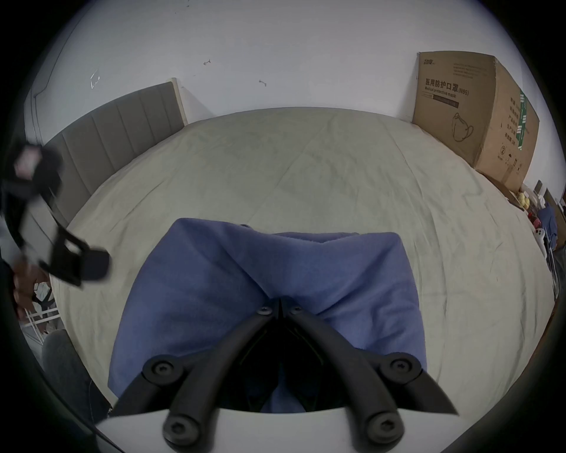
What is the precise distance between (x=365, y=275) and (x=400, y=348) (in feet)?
0.206

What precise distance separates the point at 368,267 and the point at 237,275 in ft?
0.329

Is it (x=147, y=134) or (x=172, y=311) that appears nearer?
(x=172, y=311)

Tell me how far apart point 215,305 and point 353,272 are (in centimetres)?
10.4

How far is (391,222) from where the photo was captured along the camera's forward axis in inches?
6.70

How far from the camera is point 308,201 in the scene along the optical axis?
0.204m

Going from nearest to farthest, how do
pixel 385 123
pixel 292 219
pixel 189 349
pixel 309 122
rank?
1. pixel 189 349
2. pixel 292 219
3. pixel 309 122
4. pixel 385 123

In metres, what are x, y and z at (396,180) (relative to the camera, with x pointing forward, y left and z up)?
(0.231, -0.190, 0.078)

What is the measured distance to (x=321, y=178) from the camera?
23.8cm

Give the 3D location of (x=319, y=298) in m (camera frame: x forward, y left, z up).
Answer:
(0.110, -0.026, -0.050)

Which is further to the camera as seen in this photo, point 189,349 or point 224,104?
point 224,104

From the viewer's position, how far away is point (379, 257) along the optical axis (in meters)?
0.117

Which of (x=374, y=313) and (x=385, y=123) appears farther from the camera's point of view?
(x=385, y=123)

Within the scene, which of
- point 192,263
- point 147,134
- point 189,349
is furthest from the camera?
point 147,134

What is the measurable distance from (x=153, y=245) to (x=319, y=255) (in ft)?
0.667

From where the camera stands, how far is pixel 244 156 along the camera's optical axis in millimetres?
316

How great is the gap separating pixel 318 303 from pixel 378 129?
0.588 metres

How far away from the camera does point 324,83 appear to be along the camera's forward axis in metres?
0.691

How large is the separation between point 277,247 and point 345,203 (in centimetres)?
12.0

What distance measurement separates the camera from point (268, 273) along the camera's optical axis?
117 mm

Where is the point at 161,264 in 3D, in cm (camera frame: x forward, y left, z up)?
(11.7, 10.4, -3.2)

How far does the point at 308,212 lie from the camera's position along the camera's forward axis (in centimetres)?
19.1

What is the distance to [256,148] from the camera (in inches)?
13.54
